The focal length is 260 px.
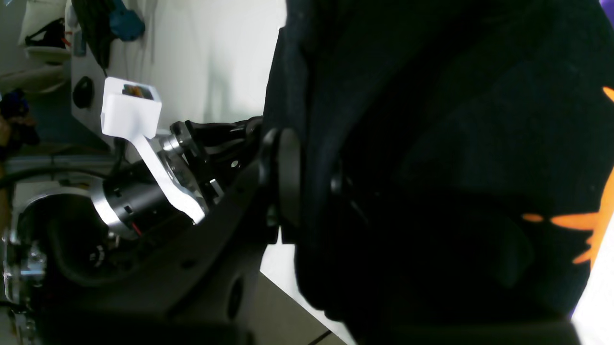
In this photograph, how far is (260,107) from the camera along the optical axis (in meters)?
0.311

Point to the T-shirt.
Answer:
[431,143]

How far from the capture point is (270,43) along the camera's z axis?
0.292 metres

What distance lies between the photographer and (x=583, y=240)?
5.21 inches

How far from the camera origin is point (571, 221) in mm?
132

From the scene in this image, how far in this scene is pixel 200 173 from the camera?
247 millimetres

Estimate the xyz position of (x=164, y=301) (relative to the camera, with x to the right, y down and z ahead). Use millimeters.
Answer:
(-26, 24, 48)

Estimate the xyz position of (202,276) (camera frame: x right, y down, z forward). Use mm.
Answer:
(-22, 22, 55)

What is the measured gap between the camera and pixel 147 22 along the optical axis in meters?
0.475

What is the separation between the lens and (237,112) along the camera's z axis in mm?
338

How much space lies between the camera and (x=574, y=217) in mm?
131
